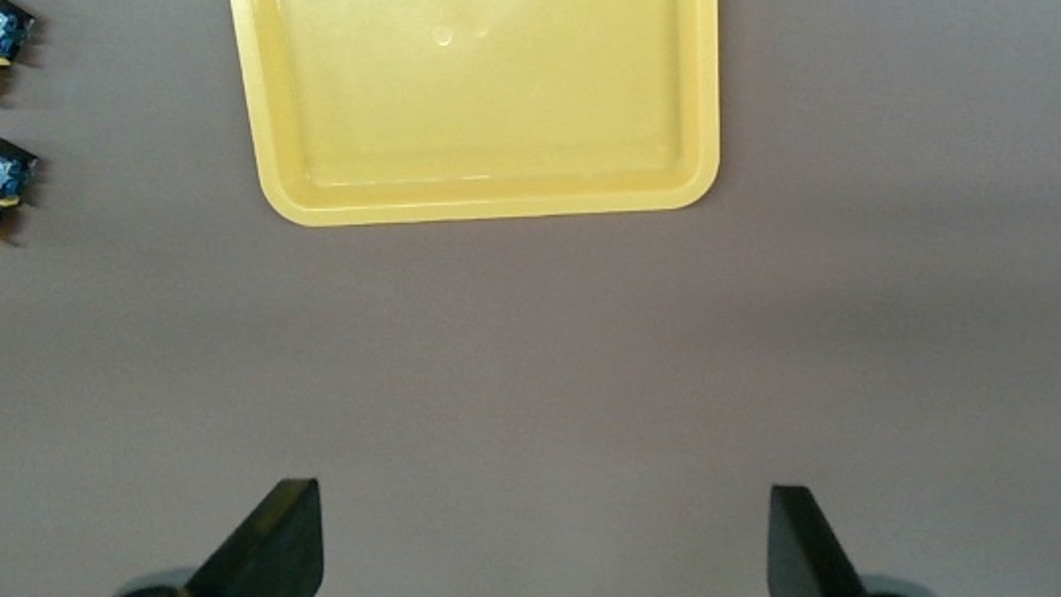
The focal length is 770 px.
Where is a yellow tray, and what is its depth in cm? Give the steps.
Position in the image: (472, 2)
Opposite edges: (238, 33), (715, 8)
Size in the image = √((715 − 238)² + (33 − 8)²) = 478 px
Actual size ≈ 33.2 cm
Depth = focal length × actual size ÷ size in the image = 770 × 33.2 ÷ 478 = 53.5 cm
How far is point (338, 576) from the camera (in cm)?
67.0
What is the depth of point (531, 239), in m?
0.59
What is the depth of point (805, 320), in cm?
60.7
